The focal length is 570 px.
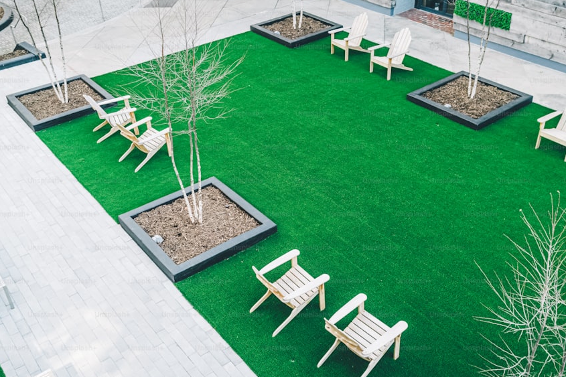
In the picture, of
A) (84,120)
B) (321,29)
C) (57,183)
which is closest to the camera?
(57,183)

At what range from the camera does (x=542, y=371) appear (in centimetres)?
682

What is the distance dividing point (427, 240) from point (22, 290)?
238 inches

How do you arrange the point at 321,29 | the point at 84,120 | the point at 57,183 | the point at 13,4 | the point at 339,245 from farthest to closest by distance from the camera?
the point at 13,4
the point at 321,29
the point at 84,120
the point at 57,183
the point at 339,245

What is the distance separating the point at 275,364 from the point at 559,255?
453 centimetres

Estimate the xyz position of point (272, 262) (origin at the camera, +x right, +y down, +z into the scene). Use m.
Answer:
(-0.14, 1.00, 7.77)

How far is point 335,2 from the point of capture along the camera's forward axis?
59.5ft

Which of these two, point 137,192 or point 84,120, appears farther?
point 84,120

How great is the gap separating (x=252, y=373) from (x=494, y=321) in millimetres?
3152

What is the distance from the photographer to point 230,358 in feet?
23.4

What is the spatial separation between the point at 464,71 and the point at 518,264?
20.3ft

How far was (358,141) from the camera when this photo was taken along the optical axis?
36.8 feet

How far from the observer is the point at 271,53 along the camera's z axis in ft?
48.6

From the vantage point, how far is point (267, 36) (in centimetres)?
1569

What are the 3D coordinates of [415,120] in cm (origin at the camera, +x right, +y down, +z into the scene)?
(274, -141, 1181)

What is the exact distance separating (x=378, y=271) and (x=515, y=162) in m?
3.97

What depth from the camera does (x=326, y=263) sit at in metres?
8.43

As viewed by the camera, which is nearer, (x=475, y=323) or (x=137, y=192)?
(x=475, y=323)

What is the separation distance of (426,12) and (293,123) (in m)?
7.83

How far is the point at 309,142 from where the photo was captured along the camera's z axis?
36.8ft

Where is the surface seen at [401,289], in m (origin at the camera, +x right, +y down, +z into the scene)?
(1.65, 1.41, 7.96)

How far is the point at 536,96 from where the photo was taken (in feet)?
41.1

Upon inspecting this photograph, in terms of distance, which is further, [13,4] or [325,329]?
[13,4]
